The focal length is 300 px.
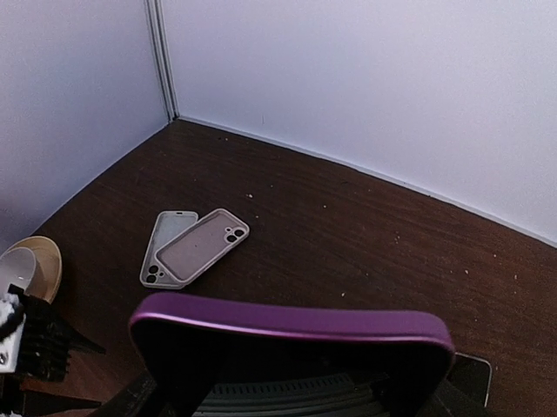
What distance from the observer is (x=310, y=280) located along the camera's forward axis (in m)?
0.423

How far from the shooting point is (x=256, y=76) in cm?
61.8

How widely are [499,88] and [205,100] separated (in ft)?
2.225

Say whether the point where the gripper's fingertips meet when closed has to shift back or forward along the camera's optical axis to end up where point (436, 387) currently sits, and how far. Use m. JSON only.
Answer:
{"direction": "back", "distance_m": 0.034}

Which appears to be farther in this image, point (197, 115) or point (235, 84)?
point (197, 115)

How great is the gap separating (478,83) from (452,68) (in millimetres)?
53

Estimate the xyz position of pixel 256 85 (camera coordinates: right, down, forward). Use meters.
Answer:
(-0.060, -0.277, 0.634)

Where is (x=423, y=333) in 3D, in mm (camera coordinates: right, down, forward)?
(26, 24, 48)

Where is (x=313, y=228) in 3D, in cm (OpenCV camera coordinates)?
(5.2, 3.6, 49.4)

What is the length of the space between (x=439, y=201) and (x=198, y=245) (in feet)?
1.530

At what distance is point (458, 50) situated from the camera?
0.391m

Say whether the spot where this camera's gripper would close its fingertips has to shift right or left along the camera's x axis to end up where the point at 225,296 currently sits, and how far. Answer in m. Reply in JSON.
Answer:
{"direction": "left", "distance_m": 0.082}

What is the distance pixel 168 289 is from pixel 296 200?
27.6 centimetres

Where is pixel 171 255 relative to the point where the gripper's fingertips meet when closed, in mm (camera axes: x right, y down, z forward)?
(-170, 20, 331)

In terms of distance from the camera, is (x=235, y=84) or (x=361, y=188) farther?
(x=235, y=84)

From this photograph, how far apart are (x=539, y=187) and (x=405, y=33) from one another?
400mm

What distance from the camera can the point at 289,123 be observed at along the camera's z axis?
0.658 meters

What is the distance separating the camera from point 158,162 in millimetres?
630

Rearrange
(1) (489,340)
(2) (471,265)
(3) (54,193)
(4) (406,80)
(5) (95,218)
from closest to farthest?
(1) (489,340) < (2) (471,265) < (4) (406,80) < (5) (95,218) < (3) (54,193)

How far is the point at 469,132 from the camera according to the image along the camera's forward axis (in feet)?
1.521

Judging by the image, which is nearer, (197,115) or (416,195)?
(416,195)

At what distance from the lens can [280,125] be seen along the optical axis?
671 mm

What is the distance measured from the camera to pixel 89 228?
0.483m

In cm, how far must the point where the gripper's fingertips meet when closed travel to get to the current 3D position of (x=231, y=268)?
35.5

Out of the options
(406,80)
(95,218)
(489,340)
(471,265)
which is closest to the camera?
(489,340)

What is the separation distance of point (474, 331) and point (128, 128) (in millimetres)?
876

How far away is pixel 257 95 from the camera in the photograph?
2.132ft
